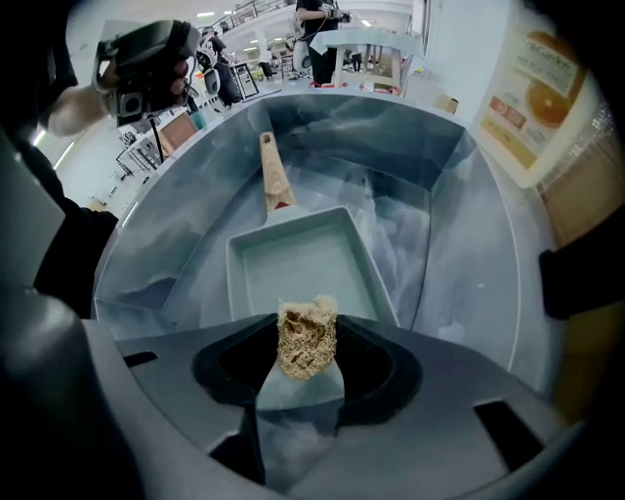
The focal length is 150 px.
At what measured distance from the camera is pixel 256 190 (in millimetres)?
254

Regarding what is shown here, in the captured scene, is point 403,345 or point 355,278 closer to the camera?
point 403,345

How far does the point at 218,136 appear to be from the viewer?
172 millimetres

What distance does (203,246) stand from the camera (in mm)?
216

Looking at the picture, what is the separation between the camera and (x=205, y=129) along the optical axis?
167 mm

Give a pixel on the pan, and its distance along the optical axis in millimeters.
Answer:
(294, 259), 193 millimeters

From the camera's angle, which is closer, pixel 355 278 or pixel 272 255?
pixel 355 278

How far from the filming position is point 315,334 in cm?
8.5

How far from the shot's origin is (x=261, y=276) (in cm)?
18.7

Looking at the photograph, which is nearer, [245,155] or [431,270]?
[431,270]

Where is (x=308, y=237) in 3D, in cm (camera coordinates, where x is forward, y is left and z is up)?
(20.2, 0.3, 1.0)

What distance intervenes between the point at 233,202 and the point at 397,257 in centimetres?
28.6

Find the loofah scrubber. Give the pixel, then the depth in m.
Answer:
(308,333), 0.085 m

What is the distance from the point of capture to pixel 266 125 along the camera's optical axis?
0.795 feet

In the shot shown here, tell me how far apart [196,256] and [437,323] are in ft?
1.093

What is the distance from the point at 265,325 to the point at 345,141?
295mm

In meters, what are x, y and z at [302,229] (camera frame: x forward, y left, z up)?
(0.197, 0.011, 0.022)

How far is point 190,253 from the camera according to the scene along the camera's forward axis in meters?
0.208

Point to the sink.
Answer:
(459, 255)

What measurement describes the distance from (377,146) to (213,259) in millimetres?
329
